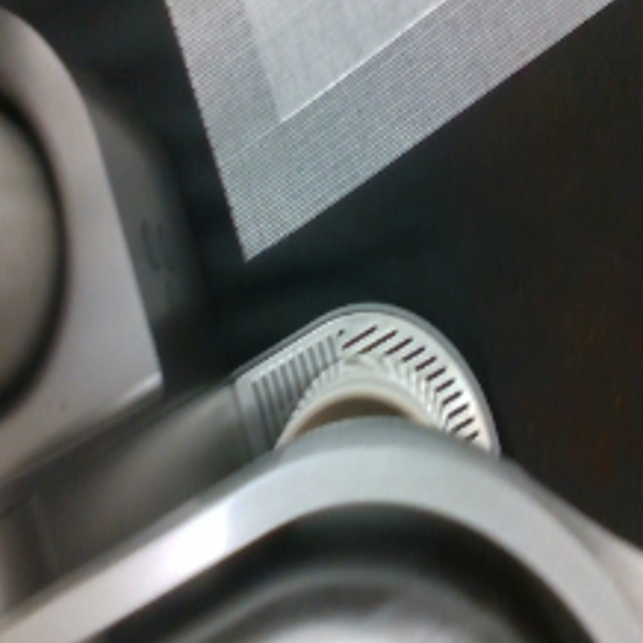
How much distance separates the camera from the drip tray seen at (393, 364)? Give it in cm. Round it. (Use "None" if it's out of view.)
about 39 centimeters
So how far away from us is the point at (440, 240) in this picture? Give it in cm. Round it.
about 42 centimeters
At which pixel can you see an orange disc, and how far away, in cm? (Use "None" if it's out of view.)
None
